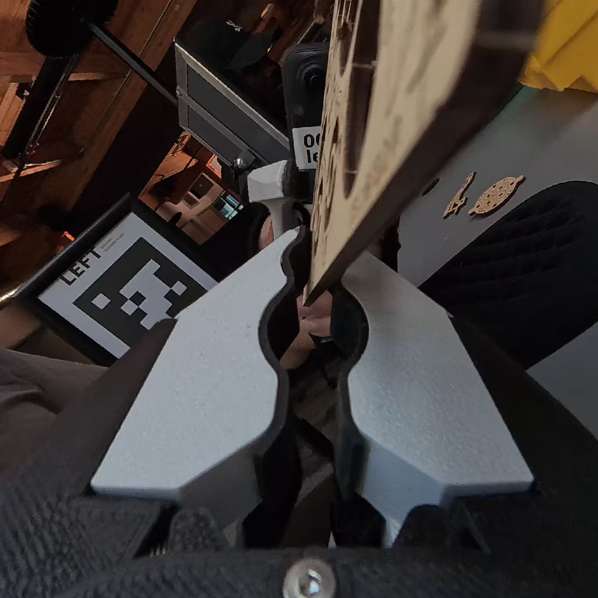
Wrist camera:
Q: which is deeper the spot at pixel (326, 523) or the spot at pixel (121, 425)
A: The spot at pixel (326, 523) is further.
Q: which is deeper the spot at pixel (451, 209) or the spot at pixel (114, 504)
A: The spot at pixel (451, 209) is further.
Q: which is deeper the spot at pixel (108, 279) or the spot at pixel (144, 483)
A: The spot at pixel (108, 279) is further.
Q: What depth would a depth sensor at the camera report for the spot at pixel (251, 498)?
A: It's 75 mm away.
